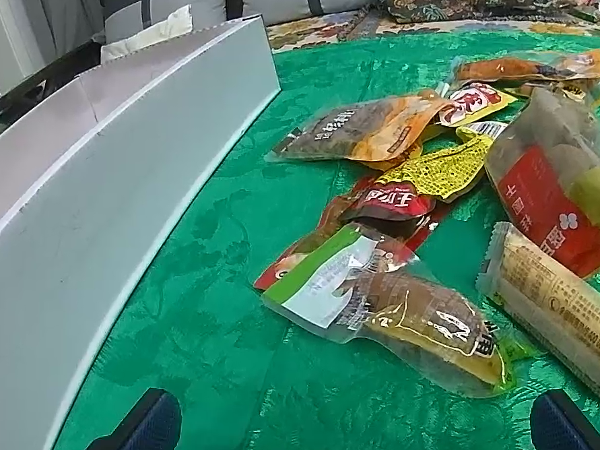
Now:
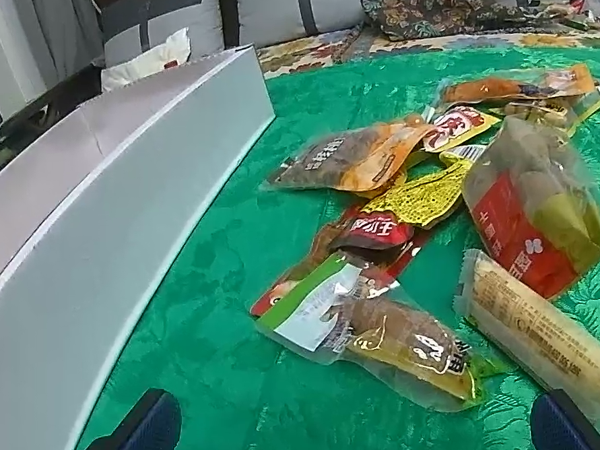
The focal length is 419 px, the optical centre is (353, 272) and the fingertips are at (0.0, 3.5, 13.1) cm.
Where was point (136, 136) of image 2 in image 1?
[134, 100]
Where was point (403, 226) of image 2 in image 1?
[423, 197]
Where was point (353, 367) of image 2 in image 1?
[371, 346]
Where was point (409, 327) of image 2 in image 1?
[435, 304]
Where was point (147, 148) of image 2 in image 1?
[146, 114]
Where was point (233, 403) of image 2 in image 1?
[237, 385]
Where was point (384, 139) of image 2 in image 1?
[398, 111]
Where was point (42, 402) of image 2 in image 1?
[25, 381]
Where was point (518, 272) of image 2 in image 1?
[550, 249]
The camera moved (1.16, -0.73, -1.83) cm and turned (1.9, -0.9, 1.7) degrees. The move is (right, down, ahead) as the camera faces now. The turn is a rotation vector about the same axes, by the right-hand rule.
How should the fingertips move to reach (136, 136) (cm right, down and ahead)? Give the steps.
Same point in image 1: (134, 100)
Lens distortion: too large to triangulate
Depth: about 26.7 cm
Right of the camera: about -16.0 cm
Down from the camera: about -10.0 cm
From the fingertips = (right, down, depth) - fingertips = (-16.0, -10.0, 26.7) - (0.0, 3.5, 13.1) = (-16.0, -13.5, 13.6) cm
If I closed now, would that point be between the fingertips? no
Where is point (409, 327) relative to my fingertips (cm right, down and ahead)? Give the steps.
Same point in image 1: (435, 304)
Lens distortion: small
With the camera's turn undone = (435, 304) rotated by (-1.9, 0.9, -1.7) degrees = (443, 316)
Parallax in x = 443 - 409 = 34 px
Pixels from centre = 443 - 353 = 90 px
Depth = (focal length * move right - pixels from centre * move ahead) / parallax = (419 * 1.16 - 90 * (-1.83)) / 34 = (486.04 - (-164.7)) / 34 = 650.74 / 34 = 19.1 cm
Right of the camera = (x - centre x) * depth / focal length = (409 - 353) * 19.1 / 419 = 2.6 cm
Down from the camera = (y - centre y) * depth / focal length = (327 - 272) * 19.1 / 419 = 2.5 cm
From the fingertips = (right, down, depth) - fingertips = (2.6, 2.5, 19.1) - (0.0, 3.5, 13.1) = (2.6, -1.0, 6.0) cm
If I closed now, would that point be between the fingertips? no
